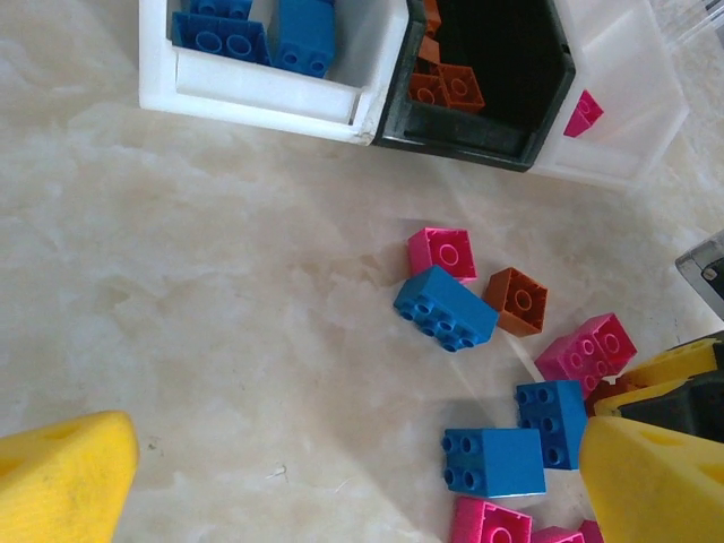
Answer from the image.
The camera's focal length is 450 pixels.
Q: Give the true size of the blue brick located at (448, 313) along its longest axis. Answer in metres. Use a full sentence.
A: Judging from the image, the blue brick located at (448, 313) is about 0.054 m long.
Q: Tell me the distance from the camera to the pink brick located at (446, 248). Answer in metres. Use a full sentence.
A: The pink brick located at (446, 248) lies at roughly 0.262 m from the camera.
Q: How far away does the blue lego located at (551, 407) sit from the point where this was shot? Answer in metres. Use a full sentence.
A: In camera coordinates, the blue lego located at (551, 407) has a depth of 0.251 m.
